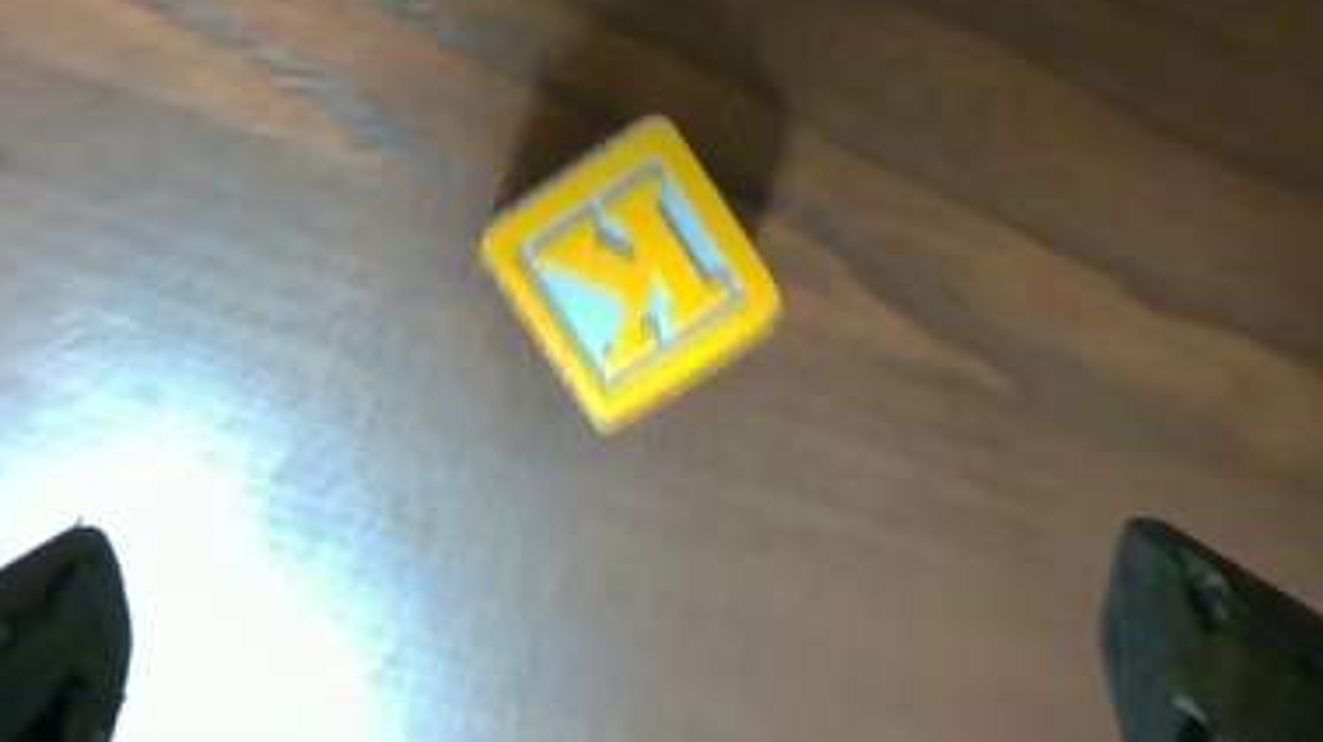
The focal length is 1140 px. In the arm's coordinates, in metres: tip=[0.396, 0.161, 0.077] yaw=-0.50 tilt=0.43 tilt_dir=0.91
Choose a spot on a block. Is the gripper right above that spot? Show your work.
Block: pixel (617, 253)
Spot straight below the gripper: (557, 427)
Offset right in the picture ≈ 0.006 m
Offset up in the picture ≈ 0.028 m
Picture right, in the arm's axes = (cos(yaw), sin(yaw)) = (cos(-0.50), sin(-0.50)) = (0.878, -0.479)
Picture up, in the arm's axes = (-sin(yaw), cos(yaw)) = (0.479, 0.878)
Move = offset right × picture right + offset up × picture up = 0.006 × (0.878, -0.479) + 0.028 × (0.479, 0.878) = (0.019, 0.022) m
Goal = tip + move = (0.396, 0.161) + (0.019, 0.022) = (0.415, 0.183) m
Length of the move = √(0.019² + 0.022²) = 0.029 m
Lined up (within 0.02 m)? 0.029 ≥ 0.02, so no
